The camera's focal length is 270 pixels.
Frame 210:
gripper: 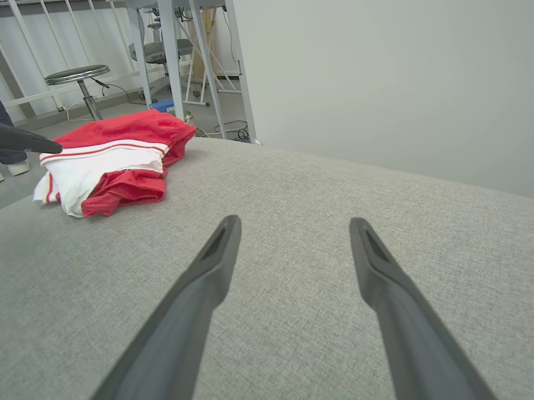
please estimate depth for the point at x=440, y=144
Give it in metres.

Approximately 0.478 m

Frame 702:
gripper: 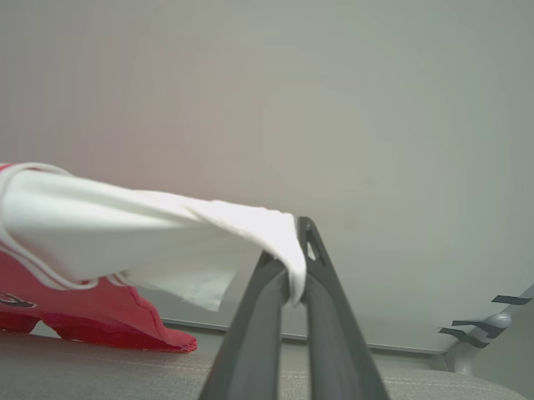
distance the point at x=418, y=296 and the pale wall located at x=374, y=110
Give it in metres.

Approximately 0.363 m

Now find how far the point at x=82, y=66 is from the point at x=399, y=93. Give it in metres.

Approximately 0.292 m

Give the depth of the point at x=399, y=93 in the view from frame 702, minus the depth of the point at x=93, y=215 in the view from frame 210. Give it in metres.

-0.079 m

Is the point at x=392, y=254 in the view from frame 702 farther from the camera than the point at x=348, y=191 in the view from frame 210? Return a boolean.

True

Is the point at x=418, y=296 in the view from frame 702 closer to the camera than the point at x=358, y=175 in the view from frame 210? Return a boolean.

False

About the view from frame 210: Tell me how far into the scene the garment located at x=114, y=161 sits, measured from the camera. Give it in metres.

Approximately 0.361 m

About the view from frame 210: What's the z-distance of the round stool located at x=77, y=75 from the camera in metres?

Approximately 1.421 m

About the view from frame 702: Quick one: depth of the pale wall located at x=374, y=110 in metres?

Approximately 0.254 m

